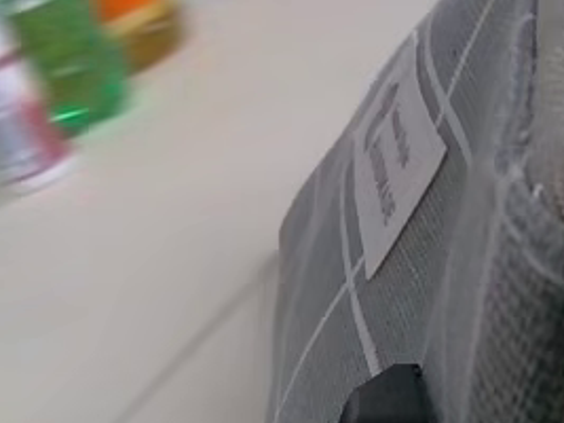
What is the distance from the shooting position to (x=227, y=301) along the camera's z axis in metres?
0.262

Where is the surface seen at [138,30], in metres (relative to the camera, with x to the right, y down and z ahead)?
(-0.085, -0.107, 0.529)

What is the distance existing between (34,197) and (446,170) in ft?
1.083

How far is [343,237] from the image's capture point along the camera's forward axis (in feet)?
0.502

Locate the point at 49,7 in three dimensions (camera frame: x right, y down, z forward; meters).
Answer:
(-0.116, -0.101, 0.448)

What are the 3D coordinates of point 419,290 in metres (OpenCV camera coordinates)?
(0.020, 0.011, 0.118)

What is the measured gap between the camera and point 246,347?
0.236 meters

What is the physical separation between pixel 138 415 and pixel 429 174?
13.4 centimetres

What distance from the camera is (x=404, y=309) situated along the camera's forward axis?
12.0 cm

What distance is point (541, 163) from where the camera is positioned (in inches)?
2.37

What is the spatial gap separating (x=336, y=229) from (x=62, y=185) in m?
0.285

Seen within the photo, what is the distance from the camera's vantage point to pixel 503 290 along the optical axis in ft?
0.187

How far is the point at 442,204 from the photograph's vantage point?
0.120 metres

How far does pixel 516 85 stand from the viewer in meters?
0.075

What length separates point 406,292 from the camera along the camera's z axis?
0.121m
